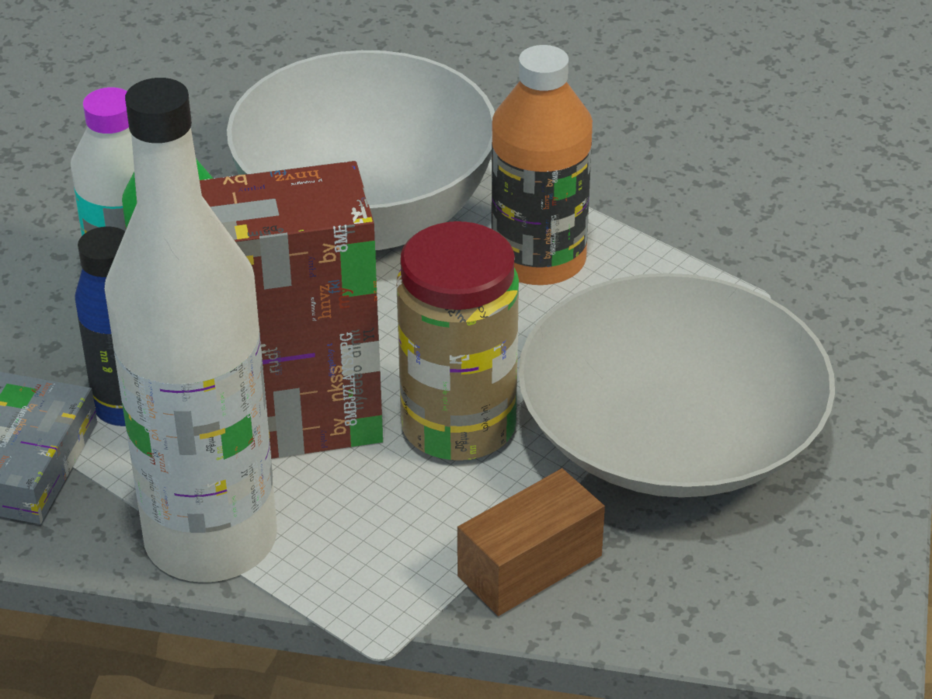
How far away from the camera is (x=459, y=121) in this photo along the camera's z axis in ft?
4.65

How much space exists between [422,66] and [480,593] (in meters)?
0.43

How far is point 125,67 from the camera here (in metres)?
1.54

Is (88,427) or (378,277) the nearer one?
(88,427)

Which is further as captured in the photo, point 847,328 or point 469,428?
point 847,328

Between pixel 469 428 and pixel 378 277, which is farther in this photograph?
pixel 378 277

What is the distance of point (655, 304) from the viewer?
129.2 centimetres

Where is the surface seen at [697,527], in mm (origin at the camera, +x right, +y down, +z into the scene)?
(132, 102, 1197)

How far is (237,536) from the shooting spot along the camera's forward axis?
114.9cm

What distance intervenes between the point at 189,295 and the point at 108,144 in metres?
0.26

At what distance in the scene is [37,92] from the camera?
1.52 metres

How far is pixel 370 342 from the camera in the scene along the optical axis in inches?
46.93

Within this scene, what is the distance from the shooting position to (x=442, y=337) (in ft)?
3.82

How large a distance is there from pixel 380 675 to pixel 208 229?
4.434 ft

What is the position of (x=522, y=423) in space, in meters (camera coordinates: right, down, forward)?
(0.034, 0.045, 1.259)

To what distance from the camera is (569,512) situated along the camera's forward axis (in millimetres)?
1147

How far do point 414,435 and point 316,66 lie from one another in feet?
1.05
